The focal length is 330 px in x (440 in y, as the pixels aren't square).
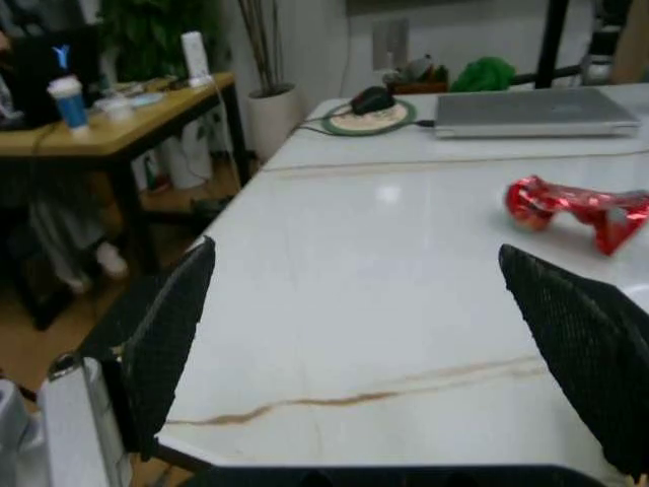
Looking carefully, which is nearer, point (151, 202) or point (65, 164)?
point (65, 164)

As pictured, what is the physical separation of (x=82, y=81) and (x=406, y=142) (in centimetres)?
147.1

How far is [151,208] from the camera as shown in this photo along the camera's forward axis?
2458 millimetres

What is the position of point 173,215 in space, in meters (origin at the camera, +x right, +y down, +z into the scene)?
(-0.988, -0.152, 2.182)

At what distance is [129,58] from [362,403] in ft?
8.64

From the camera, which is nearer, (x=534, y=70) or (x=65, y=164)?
(x=65, y=164)

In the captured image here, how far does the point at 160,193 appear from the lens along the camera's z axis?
268.2 centimetres

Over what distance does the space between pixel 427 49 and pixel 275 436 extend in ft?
7.99

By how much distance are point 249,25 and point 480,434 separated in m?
2.43

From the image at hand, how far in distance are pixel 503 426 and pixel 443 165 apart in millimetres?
361

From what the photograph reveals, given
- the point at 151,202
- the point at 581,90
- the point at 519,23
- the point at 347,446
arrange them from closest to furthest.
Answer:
the point at 347,446
the point at 581,90
the point at 519,23
the point at 151,202

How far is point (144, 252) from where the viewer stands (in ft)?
3.81

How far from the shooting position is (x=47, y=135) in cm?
115.6

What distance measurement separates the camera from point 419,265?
368 mm

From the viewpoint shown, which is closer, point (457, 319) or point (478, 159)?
point (457, 319)

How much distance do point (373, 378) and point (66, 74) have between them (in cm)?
161.9

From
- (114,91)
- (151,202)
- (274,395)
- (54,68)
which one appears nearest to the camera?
(274,395)

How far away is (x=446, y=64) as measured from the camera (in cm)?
227.0

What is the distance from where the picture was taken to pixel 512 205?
377 millimetres

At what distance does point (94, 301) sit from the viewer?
1750 millimetres

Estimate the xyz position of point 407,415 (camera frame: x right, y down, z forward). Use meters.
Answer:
(0.064, 0.096, 0.248)

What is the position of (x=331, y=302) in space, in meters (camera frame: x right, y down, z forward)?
(0.009, 0.045, 0.346)

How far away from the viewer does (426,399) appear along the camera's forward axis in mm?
255
